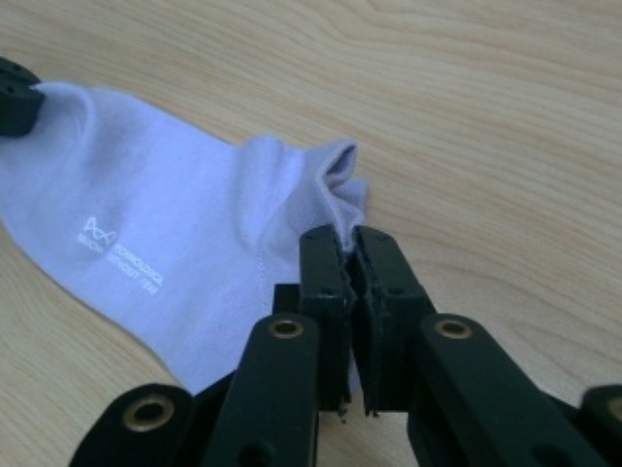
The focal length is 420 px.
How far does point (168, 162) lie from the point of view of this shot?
Roughly 17.3 centimeters.

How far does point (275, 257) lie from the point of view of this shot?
Roughly 13.5 centimeters.

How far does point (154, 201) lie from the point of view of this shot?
Roughly 16.6 centimeters.

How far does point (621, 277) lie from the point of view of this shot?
Roughly 13.9 centimeters.

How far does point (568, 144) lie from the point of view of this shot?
Roughly 16.5 centimeters.

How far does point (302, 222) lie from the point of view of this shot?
Roughly 12.1 centimeters.

